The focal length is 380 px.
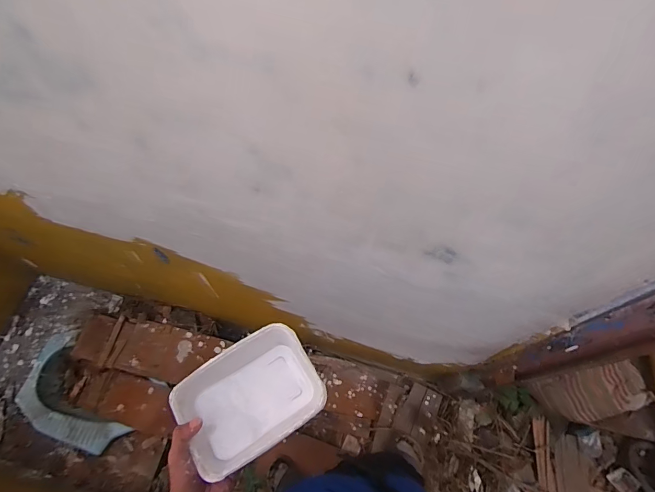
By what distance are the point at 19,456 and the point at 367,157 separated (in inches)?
60.19

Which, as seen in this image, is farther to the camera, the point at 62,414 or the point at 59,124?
the point at 62,414

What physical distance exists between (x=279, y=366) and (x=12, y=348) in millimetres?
1417

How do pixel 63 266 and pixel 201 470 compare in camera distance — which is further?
pixel 63 266

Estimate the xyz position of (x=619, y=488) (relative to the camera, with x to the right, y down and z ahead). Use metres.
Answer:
(1.044, 0.870, 1.430)

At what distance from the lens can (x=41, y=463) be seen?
1.22m

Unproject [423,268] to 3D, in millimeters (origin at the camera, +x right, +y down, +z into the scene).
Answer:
(171, 41, 698)

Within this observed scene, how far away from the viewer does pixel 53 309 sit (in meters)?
1.46

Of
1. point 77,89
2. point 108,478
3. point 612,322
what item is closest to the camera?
point 77,89

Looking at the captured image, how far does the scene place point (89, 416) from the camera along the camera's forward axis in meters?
1.33

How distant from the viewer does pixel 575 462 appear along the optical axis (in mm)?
1439

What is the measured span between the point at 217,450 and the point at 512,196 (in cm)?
48.6

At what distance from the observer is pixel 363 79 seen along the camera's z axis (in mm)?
384

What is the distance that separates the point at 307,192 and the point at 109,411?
126.1 centimetres

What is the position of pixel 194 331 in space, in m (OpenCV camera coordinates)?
(-0.497, 0.315, 1.405)

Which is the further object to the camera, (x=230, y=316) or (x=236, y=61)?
(x=230, y=316)

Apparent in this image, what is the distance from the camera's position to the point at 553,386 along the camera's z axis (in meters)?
1.29

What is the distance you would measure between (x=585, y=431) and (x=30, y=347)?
208.2 cm

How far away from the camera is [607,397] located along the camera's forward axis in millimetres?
1243

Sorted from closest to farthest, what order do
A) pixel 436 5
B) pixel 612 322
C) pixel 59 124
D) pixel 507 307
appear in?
pixel 436 5 → pixel 59 124 → pixel 612 322 → pixel 507 307

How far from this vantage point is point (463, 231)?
0.57 metres

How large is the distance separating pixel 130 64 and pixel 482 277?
61.0 cm

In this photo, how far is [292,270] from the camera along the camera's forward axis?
2.796 ft
